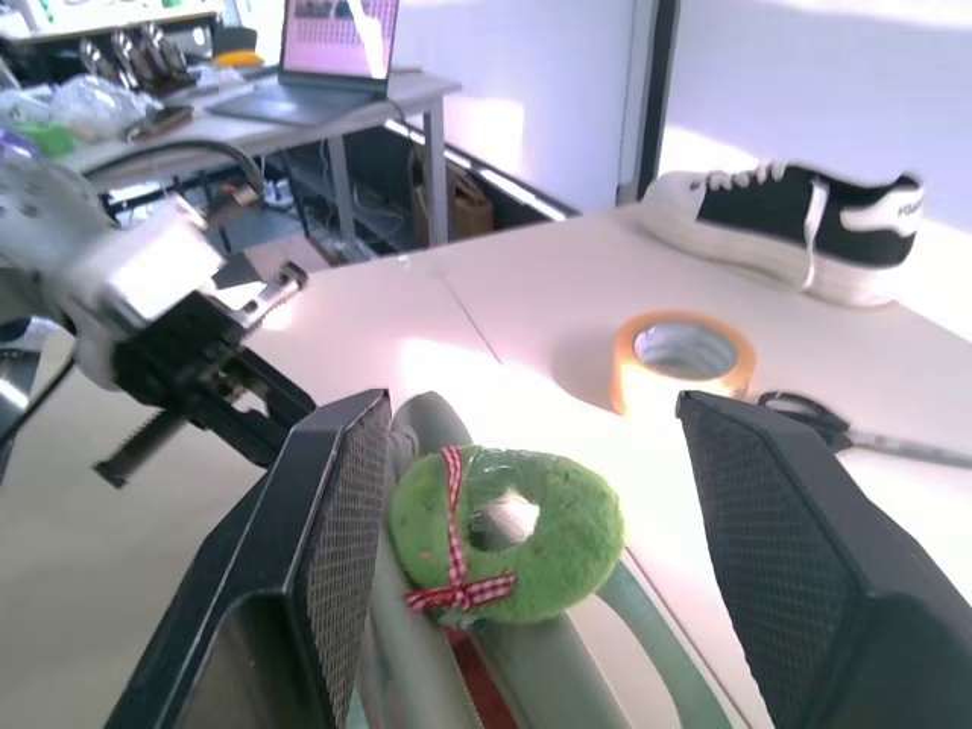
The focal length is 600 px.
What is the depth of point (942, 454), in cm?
39.3
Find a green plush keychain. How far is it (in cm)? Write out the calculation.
Position in the image: (527, 580)
Edge pixels: (390, 525), (623, 546)
Size in pixels = √((623 - 390)² + (546 - 525)²) = 234 px
Real size ≈ 7.3 cm
Distance = focal length · real size / size in pixels = 600 · 7.3 / 234 = 18.7 cm
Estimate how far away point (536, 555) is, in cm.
17.7
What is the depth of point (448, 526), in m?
0.188
